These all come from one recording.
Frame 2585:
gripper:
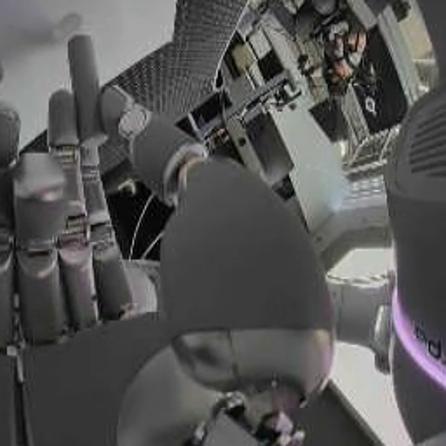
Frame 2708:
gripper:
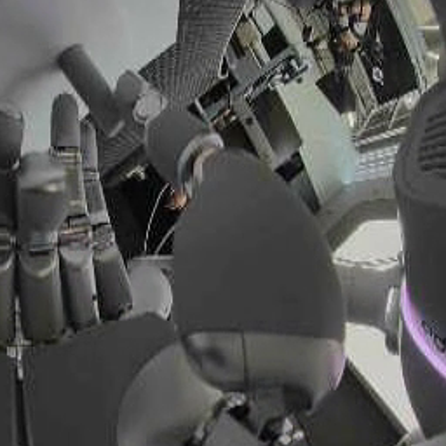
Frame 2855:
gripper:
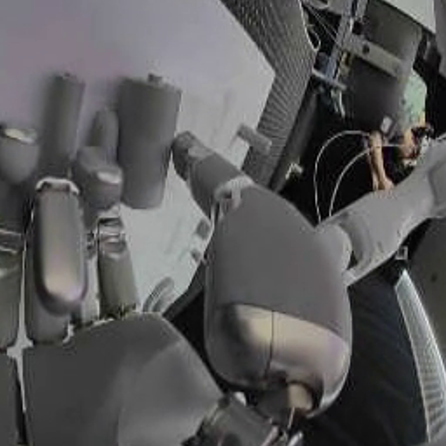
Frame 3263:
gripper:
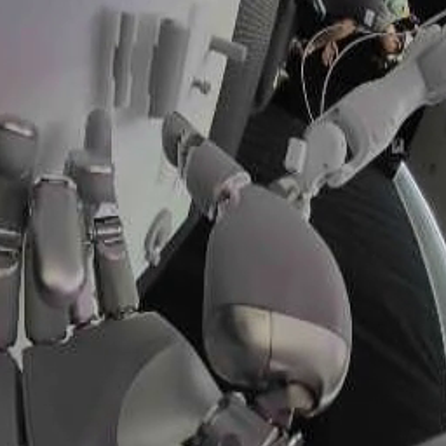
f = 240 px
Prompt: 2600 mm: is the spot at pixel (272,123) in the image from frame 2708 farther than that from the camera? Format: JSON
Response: {"estimate": false}

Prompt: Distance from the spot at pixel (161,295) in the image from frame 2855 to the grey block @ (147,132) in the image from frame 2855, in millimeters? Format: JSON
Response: {"estimate_mm": 243}

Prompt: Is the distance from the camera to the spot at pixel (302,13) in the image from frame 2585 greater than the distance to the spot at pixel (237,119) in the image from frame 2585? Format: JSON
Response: {"estimate": true}

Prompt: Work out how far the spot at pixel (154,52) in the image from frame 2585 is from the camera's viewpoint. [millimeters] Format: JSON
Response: {"estimate_mm": 207}

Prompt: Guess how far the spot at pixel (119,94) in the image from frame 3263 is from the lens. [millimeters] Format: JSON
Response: {"estimate_mm": 133}

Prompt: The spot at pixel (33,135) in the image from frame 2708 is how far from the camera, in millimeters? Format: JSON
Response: {"estimate_mm": 134}

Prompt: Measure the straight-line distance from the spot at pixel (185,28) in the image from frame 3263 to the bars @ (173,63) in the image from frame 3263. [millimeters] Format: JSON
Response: {"estimate_mm": 22}

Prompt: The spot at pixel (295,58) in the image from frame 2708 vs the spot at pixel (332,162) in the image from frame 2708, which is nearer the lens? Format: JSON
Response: {"estimate": "spot at pixel (295,58) in the image from frame 2708"}

